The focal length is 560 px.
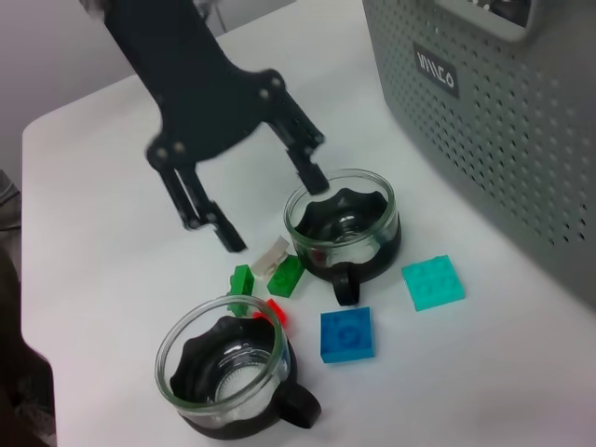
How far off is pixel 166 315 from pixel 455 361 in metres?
0.21

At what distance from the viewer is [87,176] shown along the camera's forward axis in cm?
60.1

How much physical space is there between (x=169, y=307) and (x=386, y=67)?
0.26 m

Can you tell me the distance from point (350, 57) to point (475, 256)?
0.33m

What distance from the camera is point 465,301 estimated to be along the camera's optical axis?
0.36m

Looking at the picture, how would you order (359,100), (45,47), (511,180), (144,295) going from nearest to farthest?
(511,180), (144,295), (359,100), (45,47)

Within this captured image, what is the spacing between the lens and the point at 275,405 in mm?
311

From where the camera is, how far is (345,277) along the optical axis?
1.161ft

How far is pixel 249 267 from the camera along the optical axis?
1.365ft

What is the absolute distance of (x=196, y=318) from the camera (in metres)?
0.35

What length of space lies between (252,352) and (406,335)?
98mm

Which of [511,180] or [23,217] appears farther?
[23,217]

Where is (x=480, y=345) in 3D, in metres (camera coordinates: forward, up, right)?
(0.332, -0.070, 0.103)

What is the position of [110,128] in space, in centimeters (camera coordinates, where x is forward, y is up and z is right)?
(66.7, 11.5, -22.7)

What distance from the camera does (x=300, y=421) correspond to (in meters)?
0.31

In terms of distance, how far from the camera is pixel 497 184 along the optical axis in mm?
347

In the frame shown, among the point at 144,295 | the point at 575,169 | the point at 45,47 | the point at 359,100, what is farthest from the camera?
the point at 45,47

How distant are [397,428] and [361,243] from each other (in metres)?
0.11

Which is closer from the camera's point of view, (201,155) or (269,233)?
(201,155)

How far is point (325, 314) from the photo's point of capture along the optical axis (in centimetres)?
36.4

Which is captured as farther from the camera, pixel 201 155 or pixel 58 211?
pixel 58 211

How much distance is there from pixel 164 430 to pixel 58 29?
0.63 metres

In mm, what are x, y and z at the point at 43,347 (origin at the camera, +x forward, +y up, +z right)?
(432, -93, -197)
